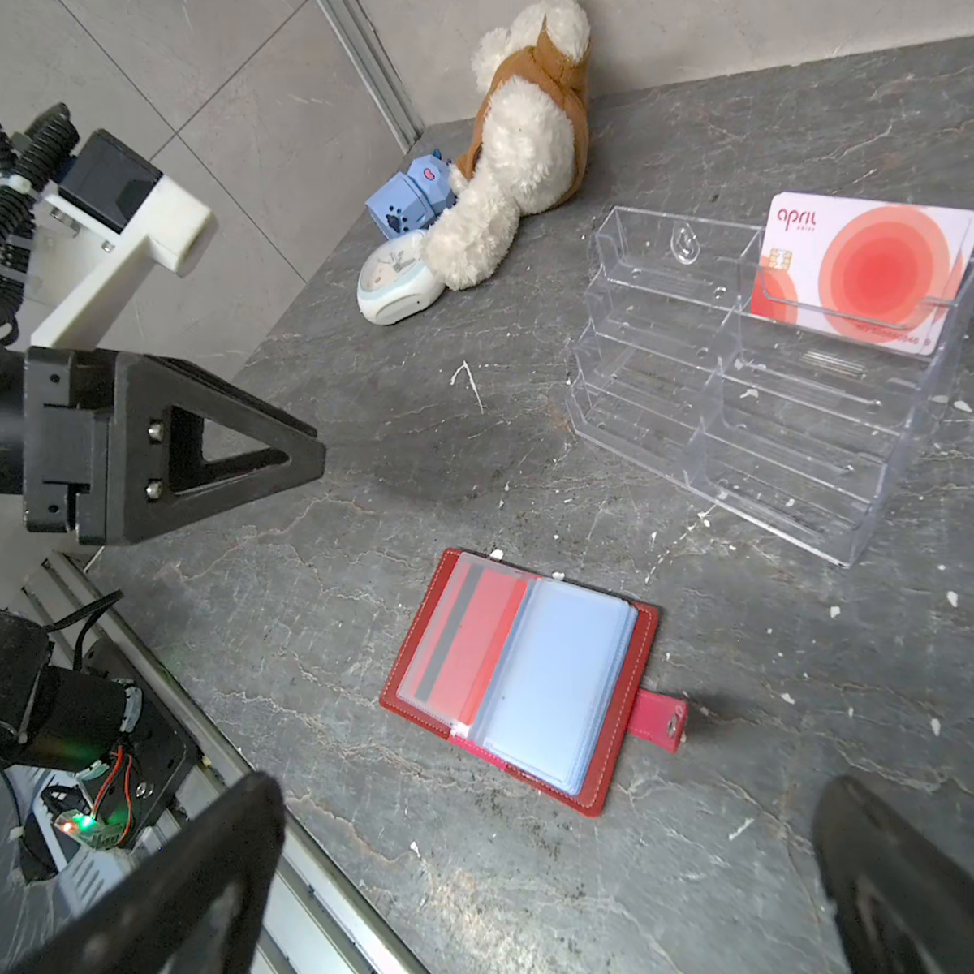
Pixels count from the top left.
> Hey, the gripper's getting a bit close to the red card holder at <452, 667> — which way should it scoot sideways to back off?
right
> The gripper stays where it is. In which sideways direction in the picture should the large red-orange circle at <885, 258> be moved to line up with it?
left
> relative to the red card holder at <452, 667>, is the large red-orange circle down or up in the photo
up
